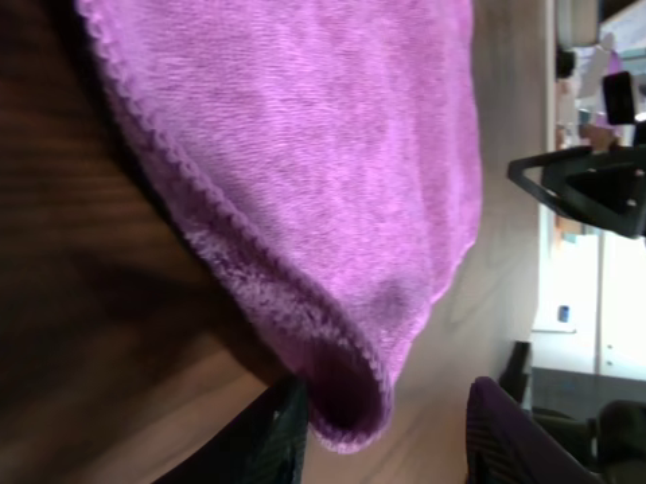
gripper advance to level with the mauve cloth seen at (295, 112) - 6 centimeters.
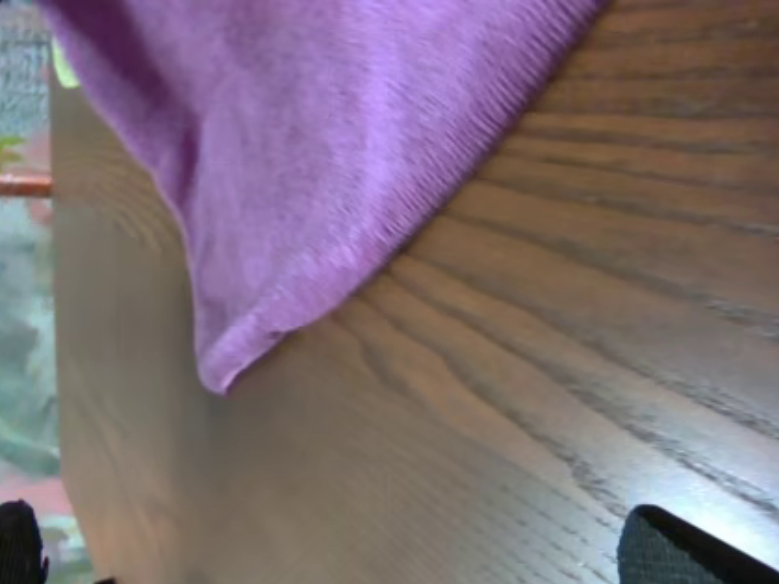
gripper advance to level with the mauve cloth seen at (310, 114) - 17 centimeters.
